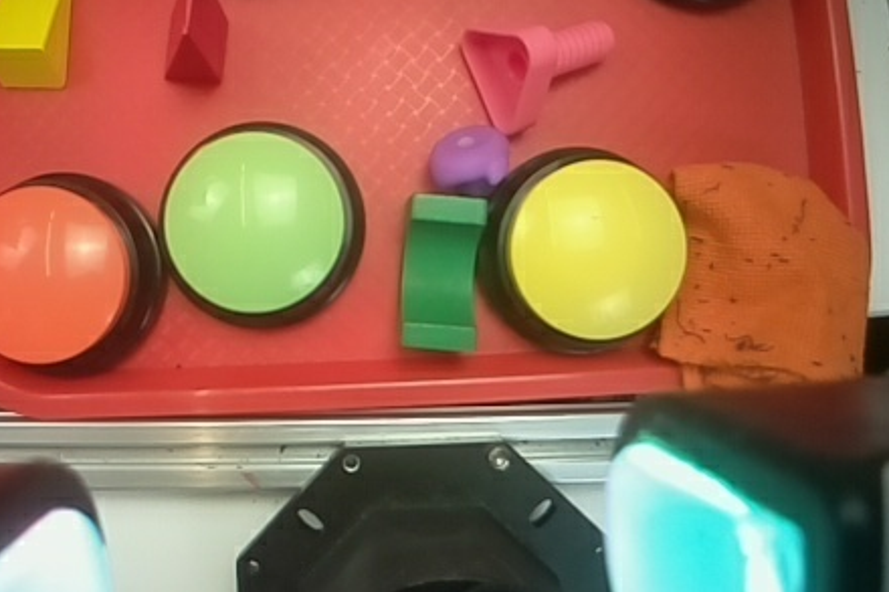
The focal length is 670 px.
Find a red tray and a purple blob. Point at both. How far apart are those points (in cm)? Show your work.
Red tray: at (358, 378), depth ≈ 28.5 cm
Purple blob: at (467, 160), depth ≈ 26.9 cm
Difference in the image plane ≈ 10.1 cm
Depth difference = 28.5 - 26.9 = 1.6 cm
Distance = √(difference in the image plane² + depth difference²) = √(10.1² + 1.6²) = 10.2 cm
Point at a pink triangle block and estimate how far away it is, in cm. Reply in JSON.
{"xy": [516, 73], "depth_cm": 27.2}
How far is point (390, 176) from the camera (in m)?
0.293
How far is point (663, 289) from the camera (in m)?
0.261
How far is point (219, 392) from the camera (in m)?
0.278
